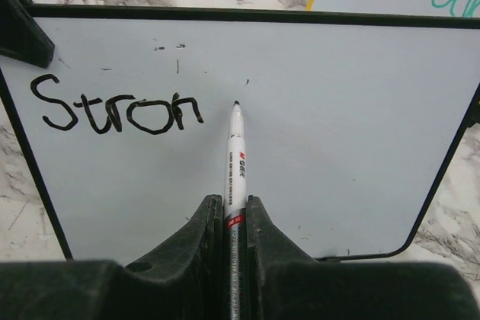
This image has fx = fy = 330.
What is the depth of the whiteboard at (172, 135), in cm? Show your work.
True size ≈ 30.4 cm
Edges: (16, 132), (457, 143)
Apparent size = sqrt((457 - 16)^2 + (143 - 132)^2) = 441 px
Depth = focal length * true size / apparent size = 330 * 30.4 / 441 = 22.7 cm
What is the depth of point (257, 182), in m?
0.25
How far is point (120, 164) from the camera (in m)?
0.23
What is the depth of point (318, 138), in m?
0.23
